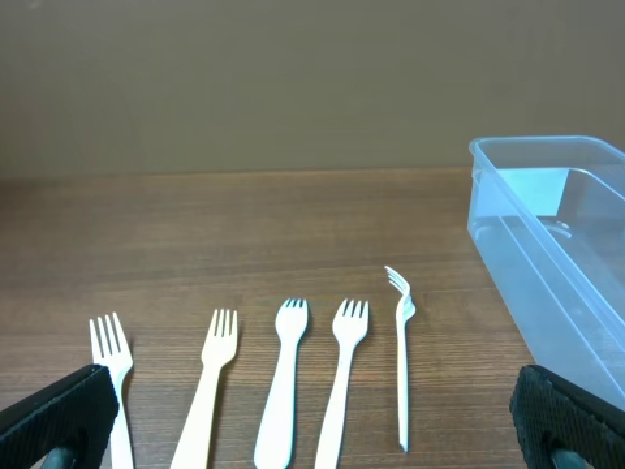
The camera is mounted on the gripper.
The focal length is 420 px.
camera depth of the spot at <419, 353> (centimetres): 32
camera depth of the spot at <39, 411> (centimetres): 7
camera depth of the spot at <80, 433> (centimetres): 8
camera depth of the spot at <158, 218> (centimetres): 52
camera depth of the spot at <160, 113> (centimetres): 59
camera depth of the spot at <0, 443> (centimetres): 6
